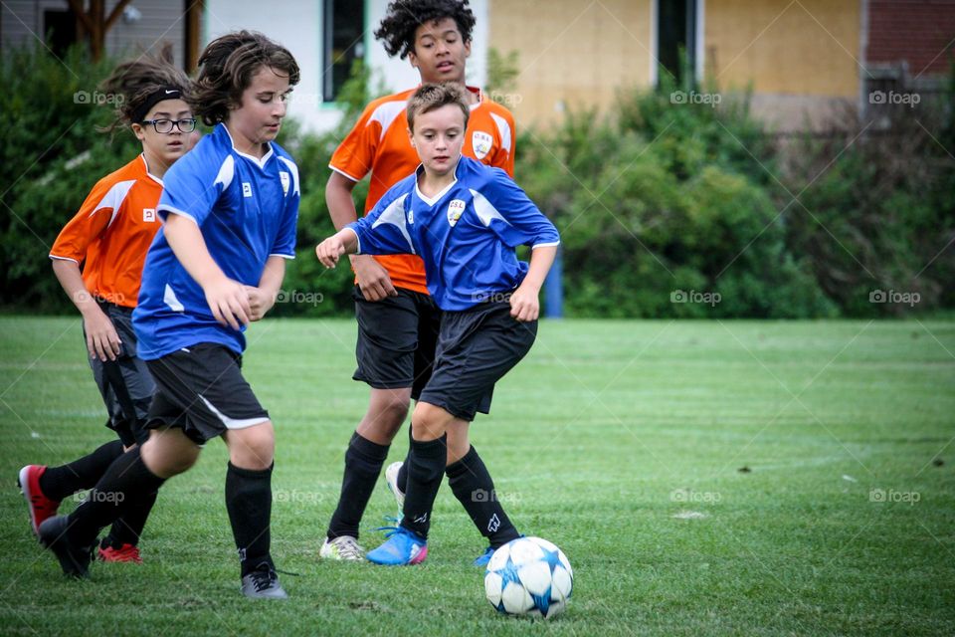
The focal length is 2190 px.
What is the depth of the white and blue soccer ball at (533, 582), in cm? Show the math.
Opposite edges: (484, 577), (573, 577)
Actual size: about 30.9 cm
Size in the image = 573 - 484 = 89 px
Depth = focal length * actual size / size in the image = 2190 * 30.9 / 89 = 760.3 cm
